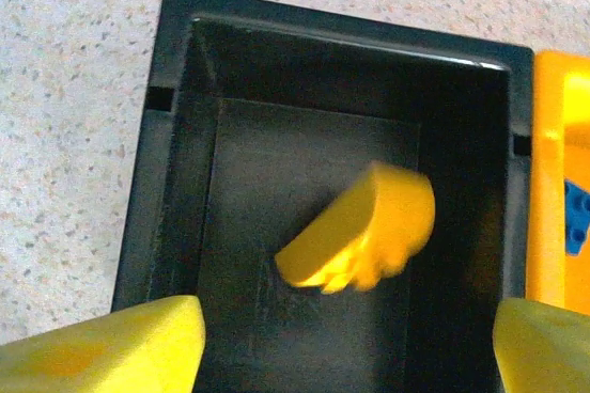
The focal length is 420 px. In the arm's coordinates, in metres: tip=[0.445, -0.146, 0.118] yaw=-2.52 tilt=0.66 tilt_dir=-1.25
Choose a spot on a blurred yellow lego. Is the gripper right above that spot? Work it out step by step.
Blurred yellow lego: pixel (358, 228)
Where the gripper would land: (308, 282)
Error right in the image ≈ 0.017 m
Error up in the image ≈ 0.021 m
Image right, in the arm's axes = (cos(yaw), sin(yaw)) = (cos(-2.52), sin(-2.52)) = (-0.813, -0.582)
Image up, in the arm's axes = (-sin(yaw), cos(yaw)) = (0.582, -0.813)
Move = error right · image right + error up · image up = 0.017 · (-0.813, -0.582) + 0.021 · (0.582, -0.813) = (-0.002, -0.027) m
Goal = tip + move = (0.445, -0.146) + (-0.002, -0.027) = (0.443, -0.173) m
Length of the move = √((-0.002)² + (-0.027)²) = 0.027 m
Lined up (within 0.02 m)? 0.027 ≥ 0.02, so no
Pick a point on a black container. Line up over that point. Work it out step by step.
Black container: pixel (321, 38)
Where the gripper would land: (308, 282)
Error right in the image ≈ -0.003 m
Error up in the image ≈ 0.080 m
Image right, in the arm's axes = (cos(yaw), sin(yaw)) = (cos(-2.52), sin(-2.52)) = (-0.813, -0.582)
Image up, in the arm's axes = (-sin(yaw), cos(yaw)) = (0.582, -0.813)
Move = error right · image right + error up · image up = -0.003 · (-0.813, -0.582) + 0.080 · (0.582, -0.813) = (0.049, -0.063) m
Goal = tip + move = (0.445, -0.146) + (0.049, -0.063) = (0.494, -0.209) m
Length of the move = √(0.049² + (-0.063)²) = 0.080 m
Lined up already (within 0.02 m)? 0.080 ≥ 0.02, so no
